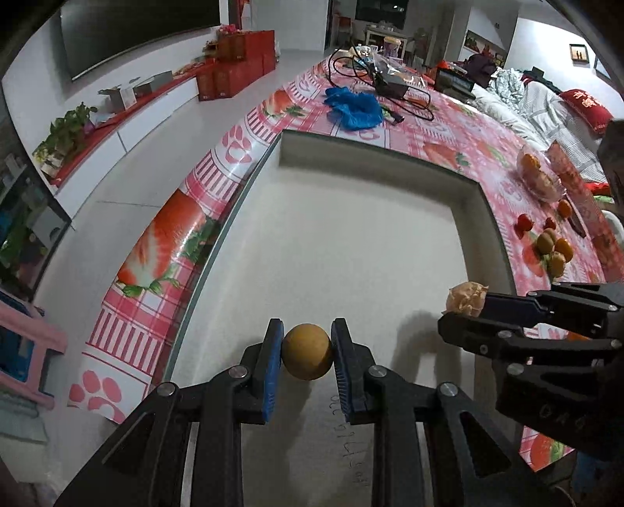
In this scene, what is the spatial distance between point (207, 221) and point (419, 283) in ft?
0.541

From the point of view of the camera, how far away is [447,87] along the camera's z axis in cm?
61.5

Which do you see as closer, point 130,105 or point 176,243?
point 176,243

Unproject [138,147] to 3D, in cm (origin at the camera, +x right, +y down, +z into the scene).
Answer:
(-109.6, -77.9, 113.9)

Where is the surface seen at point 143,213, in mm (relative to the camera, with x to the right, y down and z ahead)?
(-732, -238, 878)

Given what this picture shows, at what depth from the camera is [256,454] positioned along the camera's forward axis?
0.324 feet

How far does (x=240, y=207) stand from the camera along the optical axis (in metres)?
0.145

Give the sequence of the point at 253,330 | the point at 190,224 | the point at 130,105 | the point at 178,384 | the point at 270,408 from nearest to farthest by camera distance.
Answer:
the point at 270,408 < the point at 178,384 < the point at 253,330 < the point at 190,224 < the point at 130,105

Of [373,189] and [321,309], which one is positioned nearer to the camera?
[321,309]

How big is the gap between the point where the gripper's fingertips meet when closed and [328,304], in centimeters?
2.5

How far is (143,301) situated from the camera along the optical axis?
0.127 metres

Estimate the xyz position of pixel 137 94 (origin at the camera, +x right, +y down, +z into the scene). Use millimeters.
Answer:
(-1209, -1228, 1047)

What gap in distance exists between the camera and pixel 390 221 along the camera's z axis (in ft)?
0.617

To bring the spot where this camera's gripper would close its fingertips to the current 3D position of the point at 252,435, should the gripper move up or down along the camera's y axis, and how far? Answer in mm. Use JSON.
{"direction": "down", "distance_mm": 57}

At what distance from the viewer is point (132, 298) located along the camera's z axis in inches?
4.73

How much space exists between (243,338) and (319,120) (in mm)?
288

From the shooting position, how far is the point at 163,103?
46.42 inches

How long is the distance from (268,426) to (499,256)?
20.6cm

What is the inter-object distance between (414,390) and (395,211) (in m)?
0.161

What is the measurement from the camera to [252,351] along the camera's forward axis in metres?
0.093

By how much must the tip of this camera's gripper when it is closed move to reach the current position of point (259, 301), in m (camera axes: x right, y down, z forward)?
(-0.029, -0.013, 0.015)

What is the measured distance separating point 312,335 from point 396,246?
0.108 m

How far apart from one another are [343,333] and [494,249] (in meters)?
0.158

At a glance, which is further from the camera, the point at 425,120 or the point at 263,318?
the point at 425,120

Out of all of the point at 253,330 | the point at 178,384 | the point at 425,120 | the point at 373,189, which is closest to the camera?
the point at 178,384

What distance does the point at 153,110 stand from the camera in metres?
1.121

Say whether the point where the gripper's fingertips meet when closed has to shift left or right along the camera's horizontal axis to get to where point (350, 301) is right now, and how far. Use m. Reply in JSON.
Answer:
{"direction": "right", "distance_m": 0.028}
